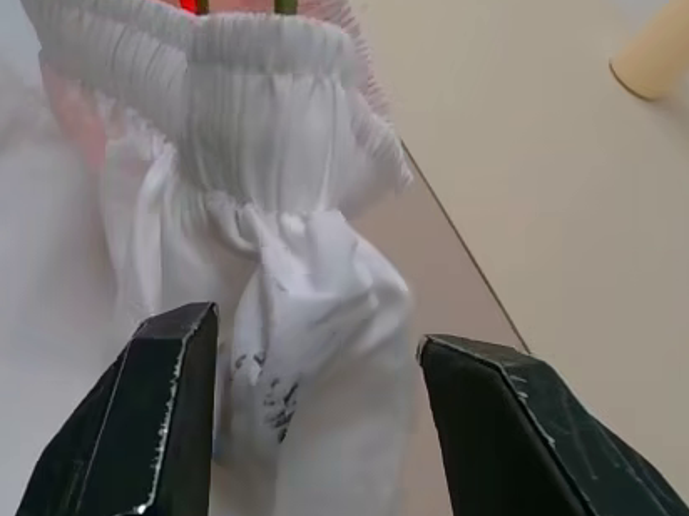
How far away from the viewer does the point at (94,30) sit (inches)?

Roughly 5.3 inches.

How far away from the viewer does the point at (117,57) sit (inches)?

Roughly 5.2 inches.

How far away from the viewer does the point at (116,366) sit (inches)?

Roughly 2.8 inches.

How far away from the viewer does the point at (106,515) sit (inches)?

Roughly 2.2 inches.

